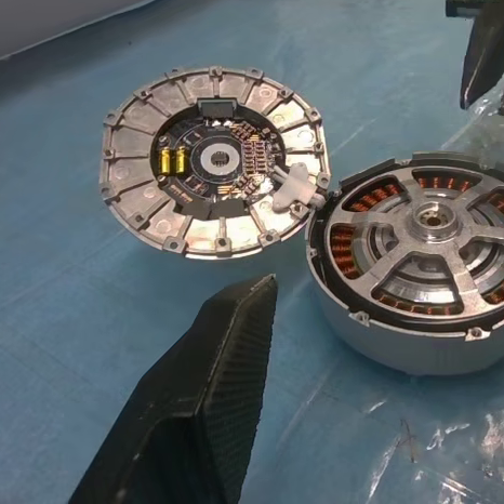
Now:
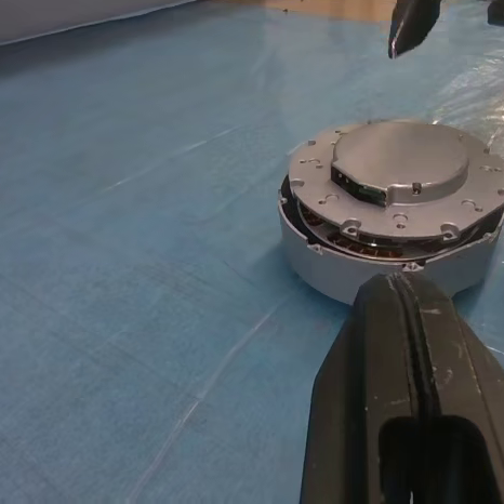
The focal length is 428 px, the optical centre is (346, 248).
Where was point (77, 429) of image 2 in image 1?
out of view
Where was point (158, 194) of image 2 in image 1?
hidden
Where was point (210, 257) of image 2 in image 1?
hidden
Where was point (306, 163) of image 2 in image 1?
moved
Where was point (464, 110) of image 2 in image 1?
out of view
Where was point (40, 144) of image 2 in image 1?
[59, 172]
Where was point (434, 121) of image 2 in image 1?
[475, 110]
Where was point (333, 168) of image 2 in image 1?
moved
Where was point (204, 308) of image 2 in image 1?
hidden
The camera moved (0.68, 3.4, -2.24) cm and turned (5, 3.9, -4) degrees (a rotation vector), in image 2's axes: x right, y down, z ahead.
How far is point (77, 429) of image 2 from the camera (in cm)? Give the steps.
Match in image 1: out of view, so can't triangulate
Estimated depth ≈ 14.6 cm
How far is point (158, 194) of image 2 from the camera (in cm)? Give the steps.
Match in image 1: hidden, so can't triangulate
Estimated depth ≈ 25.6 cm
